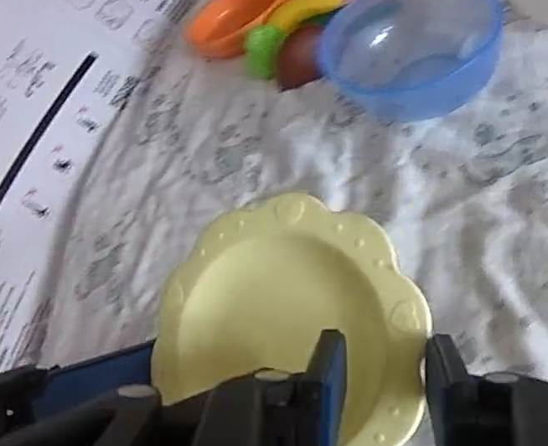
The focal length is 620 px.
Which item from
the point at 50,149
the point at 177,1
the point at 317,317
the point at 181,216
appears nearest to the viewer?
the point at 317,317

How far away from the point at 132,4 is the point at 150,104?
7.63 inches

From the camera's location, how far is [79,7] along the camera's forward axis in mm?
612

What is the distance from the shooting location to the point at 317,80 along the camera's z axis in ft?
1.381

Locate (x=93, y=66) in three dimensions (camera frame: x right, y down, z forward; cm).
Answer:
(-18.4, -15.2, 59.2)

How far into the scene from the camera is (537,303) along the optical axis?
0.812 feet

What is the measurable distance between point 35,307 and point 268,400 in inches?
16.99

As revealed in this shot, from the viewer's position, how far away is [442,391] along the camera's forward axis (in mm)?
104

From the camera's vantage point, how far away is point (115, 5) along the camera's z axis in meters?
0.635

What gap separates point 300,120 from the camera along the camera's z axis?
15.65 inches

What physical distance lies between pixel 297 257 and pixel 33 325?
1.202 feet

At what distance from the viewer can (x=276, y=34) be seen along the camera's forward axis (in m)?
0.435

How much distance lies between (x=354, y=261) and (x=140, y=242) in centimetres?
28.1

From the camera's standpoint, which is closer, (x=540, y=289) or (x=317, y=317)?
(x=317, y=317)

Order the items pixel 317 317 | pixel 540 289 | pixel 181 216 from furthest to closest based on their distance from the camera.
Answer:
pixel 181 216
pixel 540 289
pixel 317 317

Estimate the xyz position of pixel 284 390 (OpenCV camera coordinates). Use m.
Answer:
(0.001, 0.029, 0.106)

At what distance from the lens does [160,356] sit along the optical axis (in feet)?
0.614

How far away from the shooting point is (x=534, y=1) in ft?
1.031

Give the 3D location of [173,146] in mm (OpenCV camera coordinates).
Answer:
(-78, -58, 473)

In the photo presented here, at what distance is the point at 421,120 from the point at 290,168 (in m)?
0.085

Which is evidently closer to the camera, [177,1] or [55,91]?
[55,91]

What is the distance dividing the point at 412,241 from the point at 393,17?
0.148 metres
